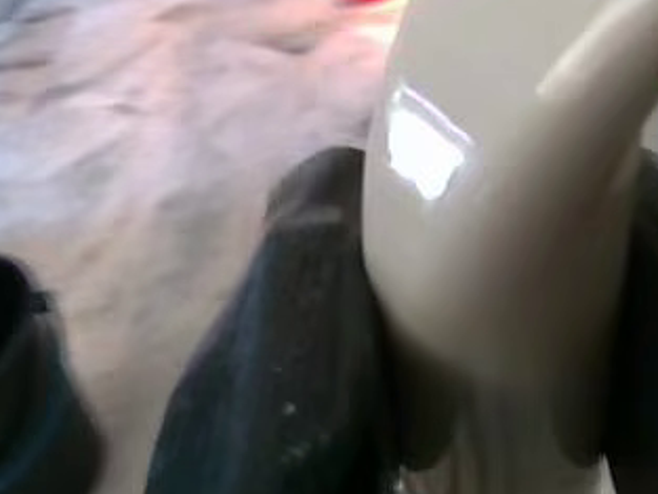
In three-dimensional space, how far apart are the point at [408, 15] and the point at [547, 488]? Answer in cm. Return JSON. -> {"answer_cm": 4.4}
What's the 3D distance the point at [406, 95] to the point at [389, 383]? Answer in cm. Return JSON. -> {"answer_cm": 2.3}
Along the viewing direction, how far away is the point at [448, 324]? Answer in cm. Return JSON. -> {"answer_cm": 6.2}
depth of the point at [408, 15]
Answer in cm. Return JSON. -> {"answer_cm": 6.4}
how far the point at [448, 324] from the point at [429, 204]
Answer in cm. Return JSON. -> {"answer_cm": 0.9}
